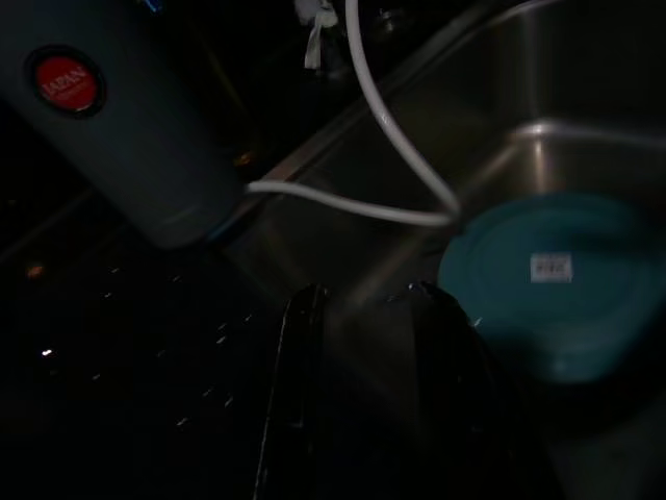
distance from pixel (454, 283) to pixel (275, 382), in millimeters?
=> Estimated: 325 millimeters.
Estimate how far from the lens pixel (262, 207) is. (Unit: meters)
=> I'd say 0.378 meters.
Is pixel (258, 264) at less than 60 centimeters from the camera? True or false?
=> True.
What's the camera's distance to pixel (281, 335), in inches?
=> Maybe 3.3 inches.
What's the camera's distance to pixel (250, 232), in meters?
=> About 0.377 meters from the camera.
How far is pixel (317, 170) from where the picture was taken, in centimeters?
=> Close to 40.7 centimeters.
